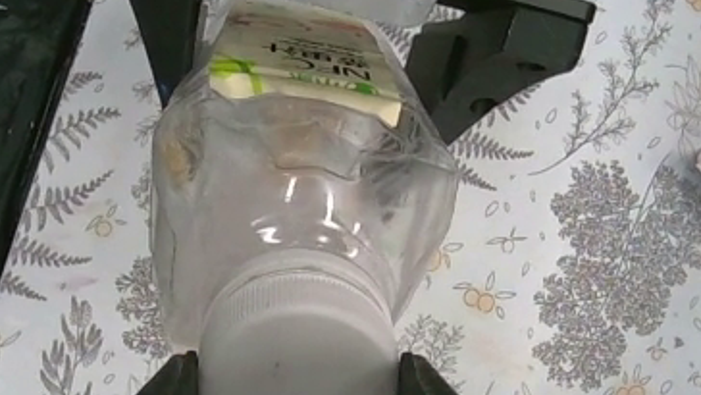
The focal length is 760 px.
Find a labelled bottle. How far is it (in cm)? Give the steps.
Pixel: (305, 172)
Edges: (155, 197), (421, 276)
Size in pixels = √((421 − 155)² + (276 − 197)²) = 277 px
Real size ≈ 7.3 cm
Distance from the camera = focal length × real size / size in pixels = 760 × 7.3 / 277 = 20.0 cm
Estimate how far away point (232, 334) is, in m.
0.143
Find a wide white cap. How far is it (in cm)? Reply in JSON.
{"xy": [297, 355], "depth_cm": 14.4}
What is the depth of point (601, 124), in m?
0.398
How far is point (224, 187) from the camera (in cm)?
19.1
